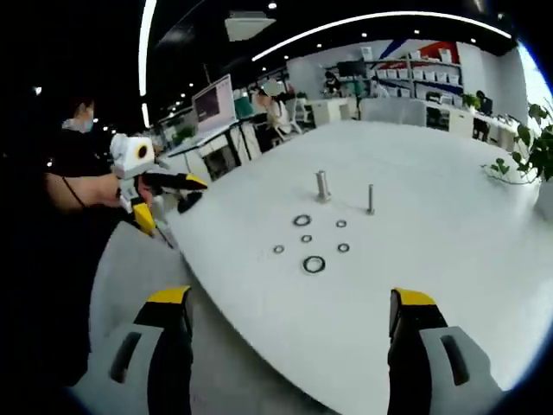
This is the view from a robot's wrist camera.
<question>From this vantage point, how far off is the spot at pixel [297, 361]?
1: 0.28 metres 2: 0.15 metres</question>
<answer>2</answer>
<question>Can you tell how far the spot at pixel [387, 123] is from the camera?
1: 2.63 metres 2: 1.42 metres 3: 0.76 metres 4: 4.89 metres</question>
<answer>3</answer>
<question>Estimate the true distance between the spot at pixel [387, 123] and the spot at pixel [391, 328].
1: 4.60 metres 2: 0.46 metres 3: 0.99 metres 4: 2.14 metres</question>
<answer>3</answer>
